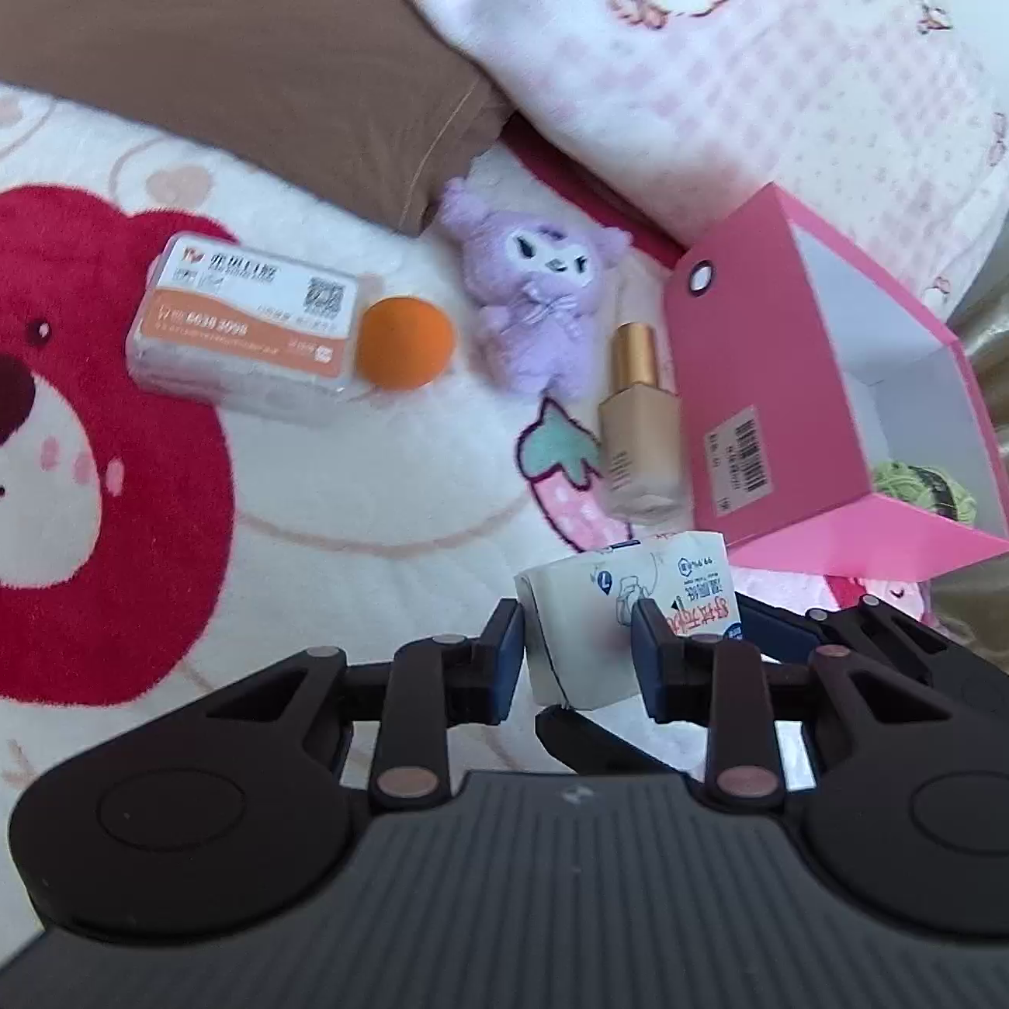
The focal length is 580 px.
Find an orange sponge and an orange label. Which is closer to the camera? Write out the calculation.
Orange sponge: pixel (406, 341), depth ≈ 22.1 cm
Orange label: pixel (178, 317), depth ≈ 16.4 cm
Compare the depths: 16.4 < 22.1
Closer: orange label
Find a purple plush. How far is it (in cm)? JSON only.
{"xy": [535, 271], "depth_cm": 26.3}
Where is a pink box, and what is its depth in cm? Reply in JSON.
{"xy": [816, 372], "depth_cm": 25.6}
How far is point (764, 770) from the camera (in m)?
0.061
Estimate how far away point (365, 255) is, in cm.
25.3
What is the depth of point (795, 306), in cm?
27.3
